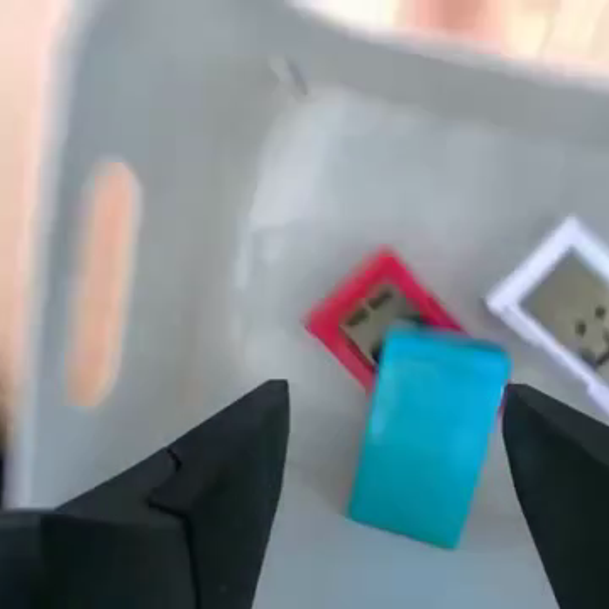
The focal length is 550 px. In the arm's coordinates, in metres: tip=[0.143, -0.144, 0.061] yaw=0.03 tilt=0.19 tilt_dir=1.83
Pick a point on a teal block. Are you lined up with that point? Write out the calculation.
Teal block: pixel (427, 435)
Where the gripper would land: (387, 354)
Gap right in the picture ≈ 0.011 m
Gap up in the picture ≈ -0.023 m
Picture right, in the arm's axes = (cos(yaw), sin(yaw)) = (cos(0.03), sin(0.03)) = (1.000, 0.030)
Picture up, in the arm's axes = (-sin(yaw), cos(yaw)) = (-0.030, 1.000)
Move = gap right × picture right + gap up × picture up = 0.011 × (1.000, 0.030) + (-0.023) × (-0.030, 1.000) = (0.012, -0.023) m
Target = tip + move = (0.143, -0.144) + (0.012, -0.023) = (0.155, -0.167) m
Length of the move = √(0.012² + (-0.023)²) = 0.026 m
Lined up (within 0.02 m)? 0.026 ≥ 0.02, so no
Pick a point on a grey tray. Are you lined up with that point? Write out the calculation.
Grey tray: pixel (163, 202)
Where the gripper would land: (387, 354)
Gap right in the picture ≈ -0.073 m
Gap up in the picture ≈ 0.042 m
Picture right, in the arm's axes = (cos(yaw), sin(yaw)) = (cos(0.03), sin(0.03)) = (1.000, 0.030)
Picture up, in the arm's axes = (-sin(yaw), cos(yaw)) = (-0.030, 1.000)
Move = gap right × picture right + gap up × picture up = -0.073 × (1.000, 0.030) + 0.042 × (-0.030, 1.000) = (-0.074, 0.040) m
Target = tip + move = (0.143, -0.144) + (-0.074, 0.040) = (0.069, -0.104) m
Length of the move = √((-0.074)² + 0.040²) = 0.084 m
Lined up (within 0.02 m)? 0.084 ≥ 0.02, so no
